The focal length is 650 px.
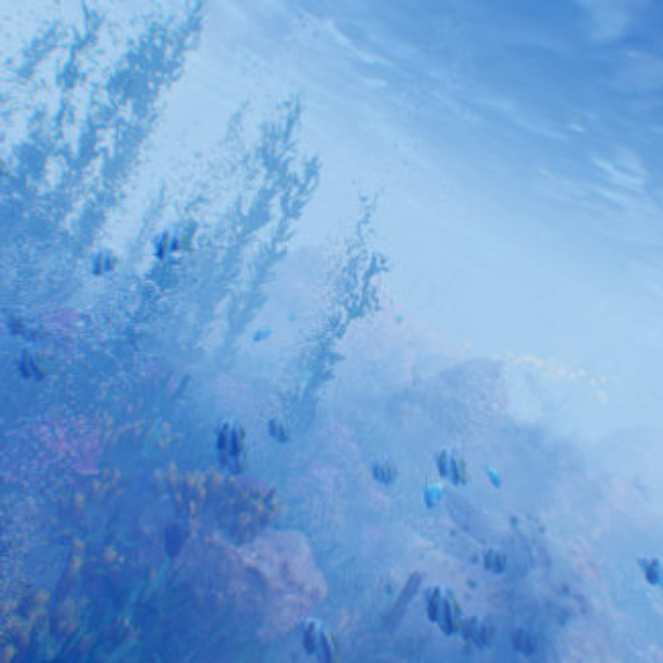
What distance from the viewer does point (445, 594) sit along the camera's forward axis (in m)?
7.87

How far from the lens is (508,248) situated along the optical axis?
58.3 meters

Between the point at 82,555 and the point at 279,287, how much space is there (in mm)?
22284

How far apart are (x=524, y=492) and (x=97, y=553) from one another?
1480 centimetres

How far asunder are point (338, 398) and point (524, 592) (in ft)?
38.4

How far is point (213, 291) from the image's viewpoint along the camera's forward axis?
18577 millimetres

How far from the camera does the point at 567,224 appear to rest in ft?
116

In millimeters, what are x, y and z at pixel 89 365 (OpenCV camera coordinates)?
(-4415, 584, 12432)

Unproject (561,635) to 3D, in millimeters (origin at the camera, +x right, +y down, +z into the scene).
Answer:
(4011, 5218, 11291)

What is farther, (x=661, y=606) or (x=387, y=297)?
(x=387, y=297)

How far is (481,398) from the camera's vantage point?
23.0 m

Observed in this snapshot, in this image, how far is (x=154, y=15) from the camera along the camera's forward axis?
37.7m

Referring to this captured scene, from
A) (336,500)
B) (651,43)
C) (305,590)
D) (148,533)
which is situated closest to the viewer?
(148,533)

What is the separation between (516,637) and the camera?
373 inches

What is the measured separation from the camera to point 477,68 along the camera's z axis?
791 inches

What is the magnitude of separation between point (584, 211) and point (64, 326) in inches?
1006

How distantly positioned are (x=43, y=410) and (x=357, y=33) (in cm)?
1720

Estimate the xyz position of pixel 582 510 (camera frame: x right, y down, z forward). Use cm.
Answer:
(788, 554, 2019)

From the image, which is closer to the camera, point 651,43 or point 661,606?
point 651,43

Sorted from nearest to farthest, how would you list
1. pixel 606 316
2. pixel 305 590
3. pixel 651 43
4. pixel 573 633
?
1. pixel 305 590
2. pixel 573 633
3. pixel 651 43
4. pixel 606 316

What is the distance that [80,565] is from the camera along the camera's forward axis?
8749mm

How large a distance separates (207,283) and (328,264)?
40.3ft
